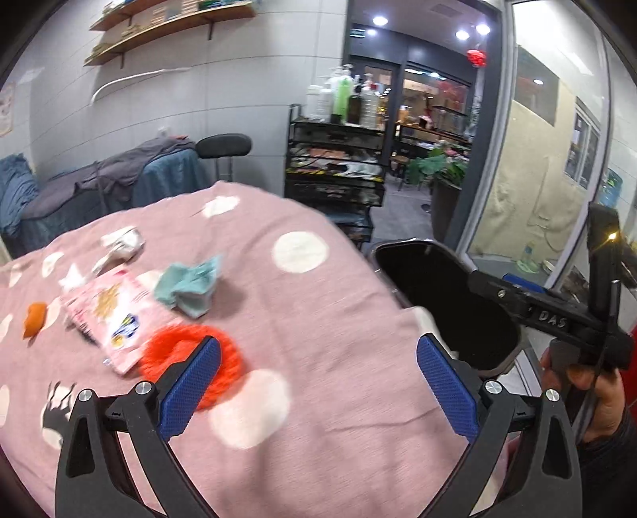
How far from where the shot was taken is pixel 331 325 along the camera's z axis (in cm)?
19.9

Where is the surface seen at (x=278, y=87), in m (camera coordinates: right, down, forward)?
(-0.220, -0.954, 1.031)

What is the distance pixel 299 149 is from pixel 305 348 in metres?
0.77

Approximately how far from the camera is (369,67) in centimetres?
312.6

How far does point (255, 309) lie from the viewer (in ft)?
0.82

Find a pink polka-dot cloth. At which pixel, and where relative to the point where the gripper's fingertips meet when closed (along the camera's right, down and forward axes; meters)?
[319, 303], offset (0.000, -0.001, 0.103)

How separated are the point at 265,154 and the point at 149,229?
3.630 ft

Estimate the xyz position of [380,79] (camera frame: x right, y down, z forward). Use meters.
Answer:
(1.066, -3.290, 3.262)

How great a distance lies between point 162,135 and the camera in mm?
1112

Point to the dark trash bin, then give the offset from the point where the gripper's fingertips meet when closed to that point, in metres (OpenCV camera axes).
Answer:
(450,303), offset (0.273, 0.040, 0.325)

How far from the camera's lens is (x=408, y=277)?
1.653 feet

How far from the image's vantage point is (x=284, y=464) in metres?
0.11

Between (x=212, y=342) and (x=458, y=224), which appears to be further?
(x=458, y=224)

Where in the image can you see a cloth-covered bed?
(100, 187)

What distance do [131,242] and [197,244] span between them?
9.9 cm

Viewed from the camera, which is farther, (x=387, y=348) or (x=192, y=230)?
(x=192, y=230)

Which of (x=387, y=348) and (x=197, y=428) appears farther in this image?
(x=387, y=348)

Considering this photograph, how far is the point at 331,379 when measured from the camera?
166mm

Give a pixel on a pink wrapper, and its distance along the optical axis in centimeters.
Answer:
(112, 311), 18.8 centimeters

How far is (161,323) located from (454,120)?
4.96m

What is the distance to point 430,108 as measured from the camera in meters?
3.39

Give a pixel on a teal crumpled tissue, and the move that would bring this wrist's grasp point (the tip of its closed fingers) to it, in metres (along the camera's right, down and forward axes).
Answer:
(187, 285), offset (-0.138, -0.016, 0.099)

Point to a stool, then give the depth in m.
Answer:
(223, 148), 1.110 m
